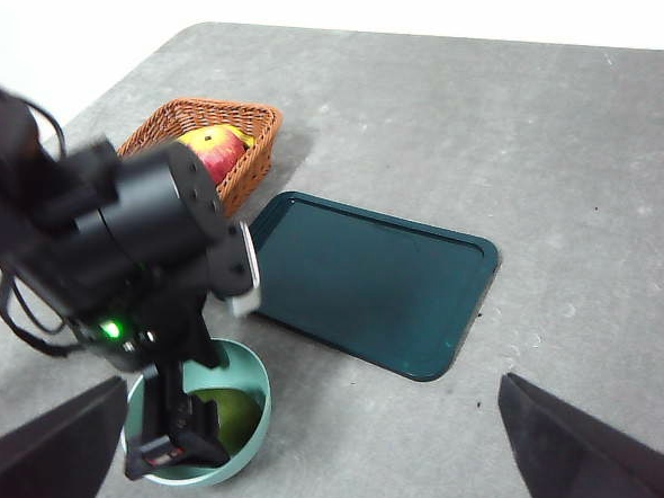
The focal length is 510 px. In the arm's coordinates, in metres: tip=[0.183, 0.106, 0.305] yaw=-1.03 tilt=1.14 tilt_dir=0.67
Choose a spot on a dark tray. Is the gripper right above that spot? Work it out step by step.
Dark tray: pixel (377, 283)
Spot straight below the gripper: below the picture
Offset right in the picture ≈ -0.008 m
Offset up in the picture ≈ 0.267 m
Picture right, in the arm's axes = (cos(yaw), sin(yaw)) = (cos(-1.03), sin(-1.03)) = (0.515, -0.857)
Picture up, in the arm's axes = (-sin(yaw), cos(yaw)) = (0.857, 0.515)
Move = offset right × picture right + offset up × picture up = -0.008 × (0.515, -0.857) + 0.267 × (0.857, 0.515) = (0.225, 0.144) m
New position = tip + move = (0.183, 0.106) + (0.225, 0.144) = (0.408, 0.250) m
Length of the move = √(0.225² + 0.144²) = 0.267 m
Lined up (within 0.02 m)? 0.267 ≥ 0.02, so no
